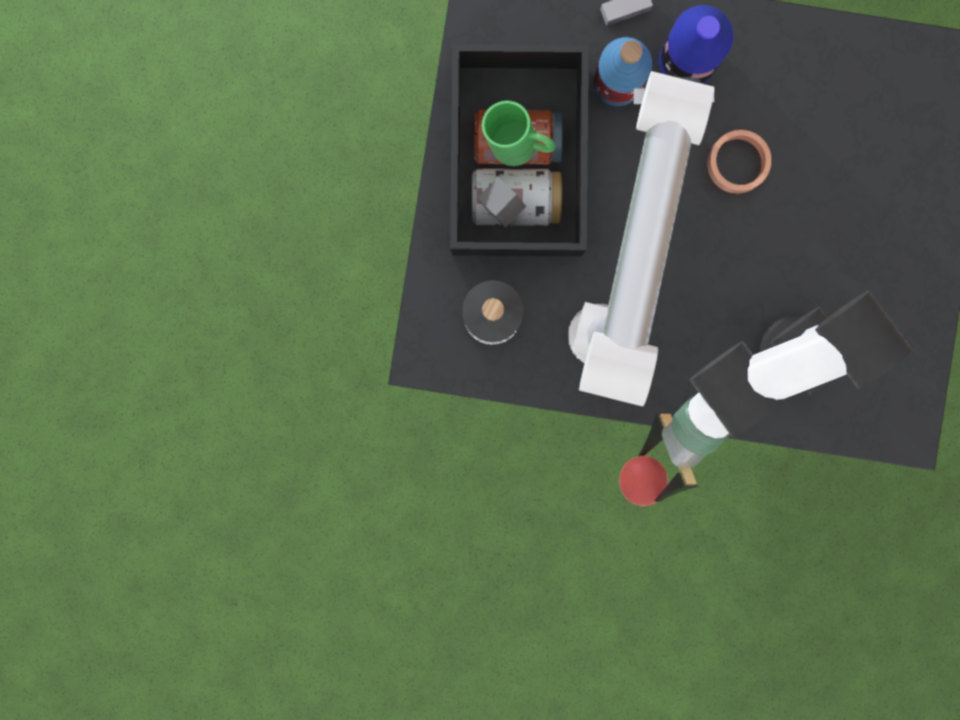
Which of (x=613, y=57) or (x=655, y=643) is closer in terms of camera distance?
(x=613, y=57)

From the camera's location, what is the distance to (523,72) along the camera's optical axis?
10.579 feet

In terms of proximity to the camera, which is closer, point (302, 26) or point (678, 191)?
point (678, 191)

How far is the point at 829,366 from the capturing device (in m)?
2.721

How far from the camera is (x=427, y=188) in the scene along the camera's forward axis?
3.226 metres

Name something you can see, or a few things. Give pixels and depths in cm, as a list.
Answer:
- cube (501, 202): 308.2 cm

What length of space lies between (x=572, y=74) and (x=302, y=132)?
2.763ft

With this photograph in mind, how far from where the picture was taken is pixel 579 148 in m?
3.111

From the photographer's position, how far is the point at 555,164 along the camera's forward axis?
126.89 inches

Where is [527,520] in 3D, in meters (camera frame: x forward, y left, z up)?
(3.910, -0.089, -0.301)

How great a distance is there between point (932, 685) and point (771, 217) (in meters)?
1.145

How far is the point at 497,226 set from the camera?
10.573ft

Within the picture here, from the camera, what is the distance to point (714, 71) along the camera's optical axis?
313.8 centimetres

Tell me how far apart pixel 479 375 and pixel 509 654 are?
34.12 inches

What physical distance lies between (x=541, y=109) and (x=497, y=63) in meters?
0.105

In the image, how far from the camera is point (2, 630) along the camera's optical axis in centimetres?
391.2

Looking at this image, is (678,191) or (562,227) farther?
(562,227)

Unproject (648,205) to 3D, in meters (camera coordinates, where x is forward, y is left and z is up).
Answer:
(2.525, -0.204, 0.187)
